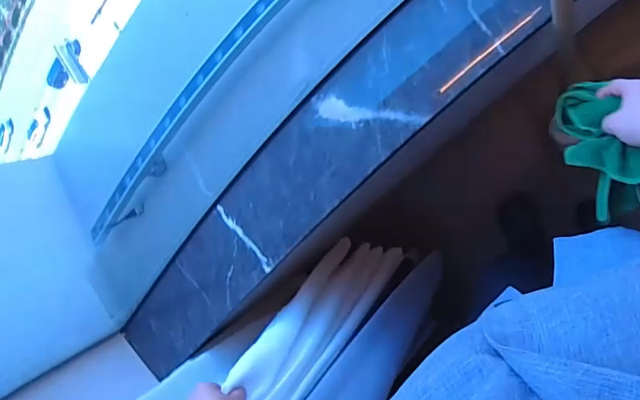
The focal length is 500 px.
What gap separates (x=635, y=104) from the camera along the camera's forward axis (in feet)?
1.383

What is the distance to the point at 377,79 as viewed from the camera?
0.650 metres

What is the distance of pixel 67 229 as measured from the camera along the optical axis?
43.52 inches

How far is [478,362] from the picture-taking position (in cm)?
25.1

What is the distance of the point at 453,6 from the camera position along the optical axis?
595 mm

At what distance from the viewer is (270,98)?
0.740 m

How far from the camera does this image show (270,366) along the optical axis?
704 millimetres

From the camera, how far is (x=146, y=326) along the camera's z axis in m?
0.966

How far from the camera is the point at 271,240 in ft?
2.536
